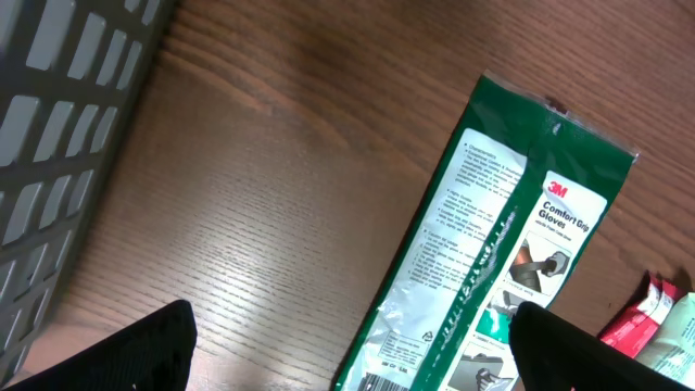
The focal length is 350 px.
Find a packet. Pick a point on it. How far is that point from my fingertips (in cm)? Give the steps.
Where the fingertips would meet: at (347, 321), depth: about 9.5 cm
Packet: at (529, 175), depth: about 25.4 cm
Ahead = object depth - fingertip depth = 25.4 - 9.5 = 15.9 cm
Right of the fingertips: about 13.0 cm
Down from the fingertips: about -4.9 cm
Total distance = sqrt(ahead^2 + right^2 + down^2) = sqrt(15.9^2 + 13.0^2 + (-4.9)^2) = 21.1 cm
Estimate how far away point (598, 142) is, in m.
0.264
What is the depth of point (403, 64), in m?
0.248
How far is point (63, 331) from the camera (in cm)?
24.9
